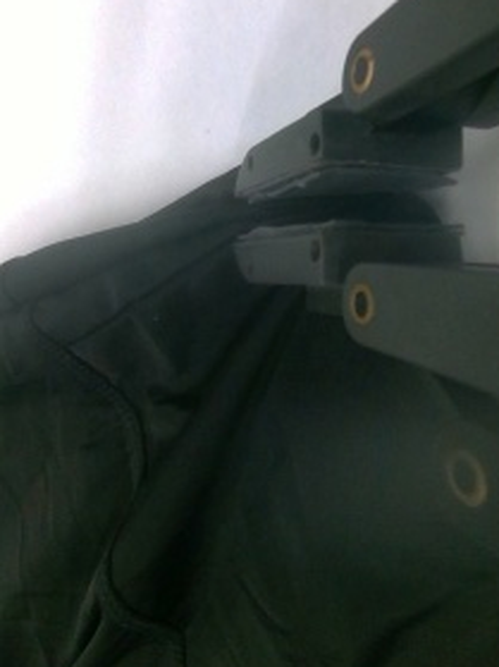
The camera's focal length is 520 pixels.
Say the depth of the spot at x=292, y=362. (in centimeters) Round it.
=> 13
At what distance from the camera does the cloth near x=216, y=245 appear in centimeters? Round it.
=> 12
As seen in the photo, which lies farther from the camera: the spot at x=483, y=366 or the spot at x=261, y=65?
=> spot at x=261, y=65
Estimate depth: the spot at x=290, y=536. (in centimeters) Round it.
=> 15
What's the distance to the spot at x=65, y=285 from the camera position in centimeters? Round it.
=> 15
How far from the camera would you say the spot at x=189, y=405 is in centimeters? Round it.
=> 15
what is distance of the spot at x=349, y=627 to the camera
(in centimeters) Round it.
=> 15
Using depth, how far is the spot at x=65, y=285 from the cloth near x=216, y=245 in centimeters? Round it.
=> 6
